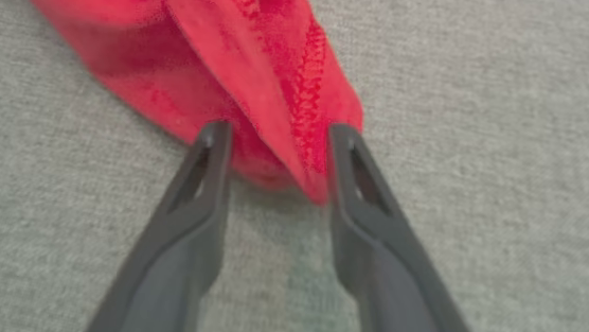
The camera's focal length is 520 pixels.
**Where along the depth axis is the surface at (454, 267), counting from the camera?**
It's about 117 mm away.

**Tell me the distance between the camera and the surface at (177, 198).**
Approximately 83 mm.

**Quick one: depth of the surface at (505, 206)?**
Close to 126 mm.

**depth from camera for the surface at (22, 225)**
Close to 110 mm.

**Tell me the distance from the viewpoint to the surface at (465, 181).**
It's 127 mm away.

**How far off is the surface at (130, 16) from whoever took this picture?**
It's about 107 mm away.

